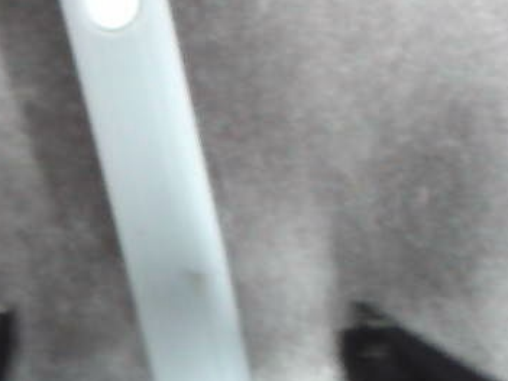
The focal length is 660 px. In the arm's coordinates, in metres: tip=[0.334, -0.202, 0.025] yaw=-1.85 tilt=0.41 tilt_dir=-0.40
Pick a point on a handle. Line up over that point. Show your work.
Handle: at (149, 194)
Spot straight below the gripper: (186, 350)
Offset right in the picture ≈ -0.008 m
Offset up in the picture ≈ 0.030 m
Picture right, in the arm's axes = (cos(yaw), sin(yaw)) = (cos(-1.85), sin(-1.85)) = (-0.276, -0.961)
Picture up, in the arm's axes = (-sin(yaw), cos(yaw)) = (0.961, -0.276)
Move = offset right × picture right + offset up × picture up = -0.008 × (-0.276, -0.961) + 0.030 × (0.961, -0.276) = (0.031, -0.001) m
Goal = tip + move = (0.334, -0.202) + (0.031, -0.001) = (0.365, -0.203) m
Length of the move = √(0.031² + (-0.001)²) = 0.031 m
Lined up already (within 0.02 m)? 0.031 ≥ 0.02, so no
